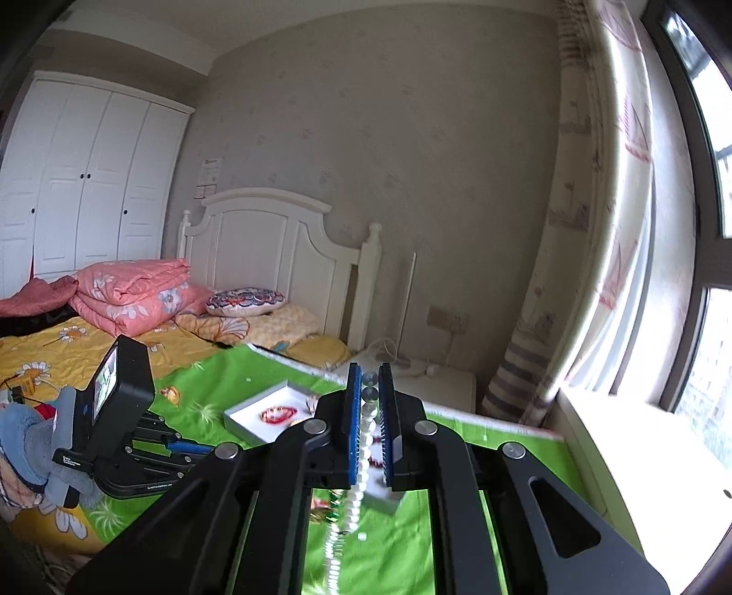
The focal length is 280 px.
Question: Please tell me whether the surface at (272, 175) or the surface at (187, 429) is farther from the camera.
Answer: The surface at (272, 175).

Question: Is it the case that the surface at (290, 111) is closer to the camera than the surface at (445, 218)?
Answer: No.

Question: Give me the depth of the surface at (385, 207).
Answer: Roughly 122.8 centimeters.

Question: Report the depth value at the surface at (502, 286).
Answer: Roughly 108.7 centimeters.

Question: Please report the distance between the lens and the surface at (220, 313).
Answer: Roughly 109.7 centimeters.

